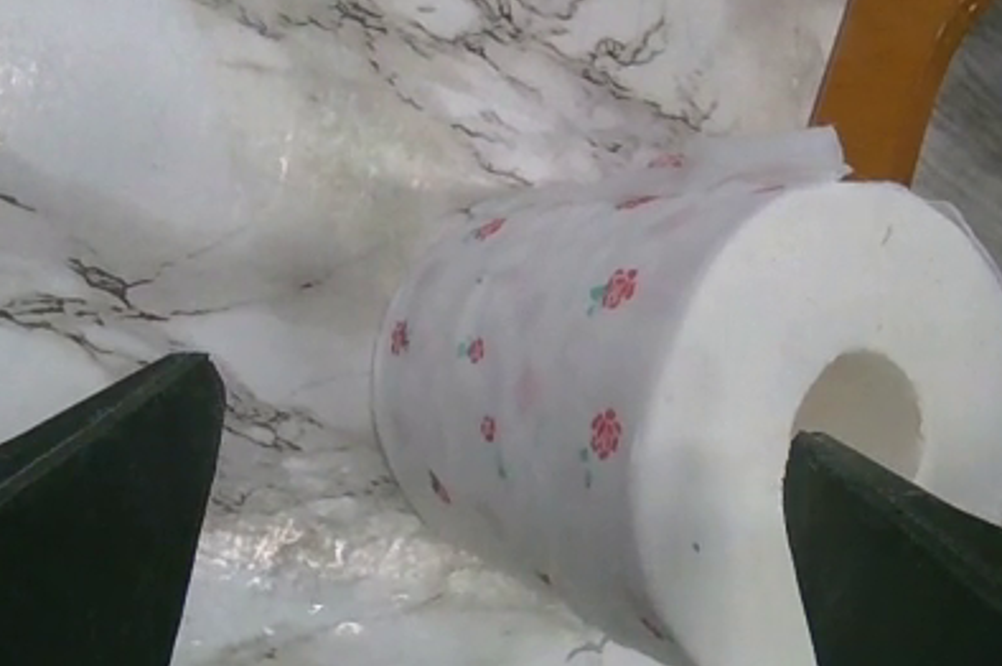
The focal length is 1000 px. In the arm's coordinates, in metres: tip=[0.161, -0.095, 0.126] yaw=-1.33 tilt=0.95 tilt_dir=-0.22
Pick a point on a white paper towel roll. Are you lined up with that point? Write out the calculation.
White paper towel roll: pixel (603, 359)
Spot straight below the gripper: (255, 383)
Offset right in the picture ≈ 0.035 m
Offset up in the picture ≈ 0.012 m
Picture right, in the arm's axes = (cos(yaw), sin(yaw)) = (cos(-1.33), sin(-1.33)) = (0.238, -0.971)
Picture up, in the arm's axes = (-sin(yaw), cos(yaw)) = (0.971, 0.238)
Move = offset right × picture right + offset up × picture up = 0.035 × (0.238, -0.971) + 0.012 × (0.971, 0.238) = (0.020, -0.031) m
Goal = tip + move = (0.161, -0.095) + (0.020, -0.031) = (0.181, -0.126) m
Length of the move = √(0.020² + (-0.031)²) = 0.037 m
Lined up (within 0.02 m)? 0.037 ≥ 0.02, so no
